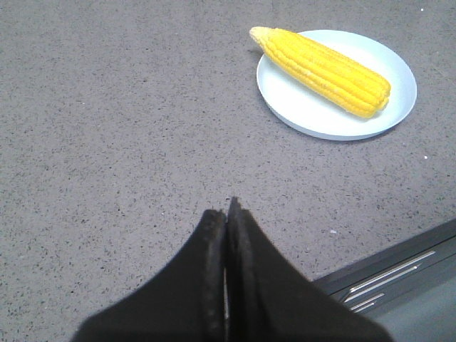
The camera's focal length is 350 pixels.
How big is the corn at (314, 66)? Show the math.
Physical size ≈ 18.4 cm
Edge pixels: (250, 30), (385, 105)
Size in the image = √((385 - 250)² + (105 - 30)²) = 154 px
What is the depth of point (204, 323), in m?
0.06
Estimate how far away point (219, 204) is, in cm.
33.7
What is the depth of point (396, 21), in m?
0.51
